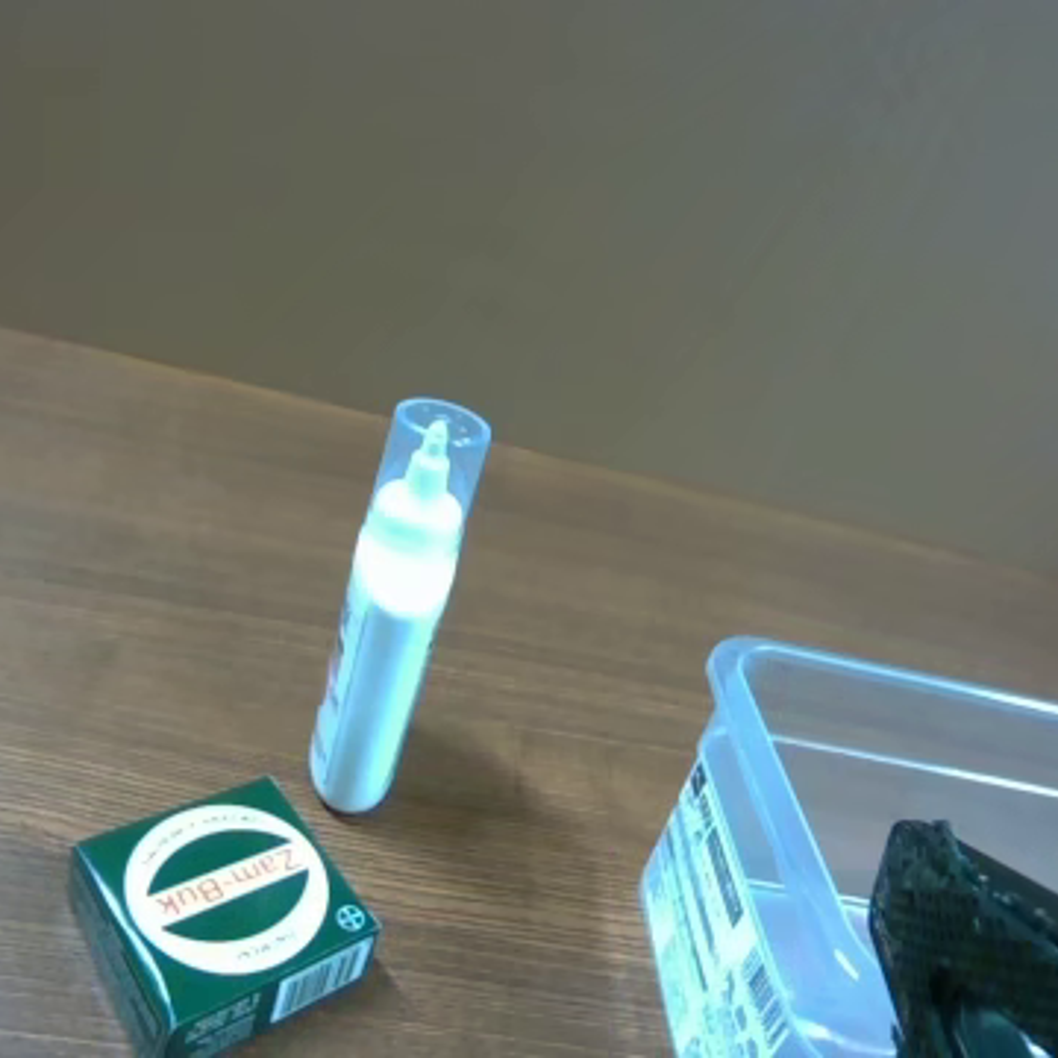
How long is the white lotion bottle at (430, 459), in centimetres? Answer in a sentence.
Taking its longest dimension, the white lotion bottle at (430, 459) measures about 14.1 centimetres.
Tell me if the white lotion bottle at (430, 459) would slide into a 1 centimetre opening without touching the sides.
no
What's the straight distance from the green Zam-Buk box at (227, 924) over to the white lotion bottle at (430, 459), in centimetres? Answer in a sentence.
Going straight from the green Zam-Buk box at (227, 924) to the white lotion bottle at (430, 459) covers 14.0 centimetres.
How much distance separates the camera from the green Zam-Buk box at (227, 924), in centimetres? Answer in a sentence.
From the viewpoint of this photo, the green Zam-Buk box at (227, 924) is 25.4 centimetres away.
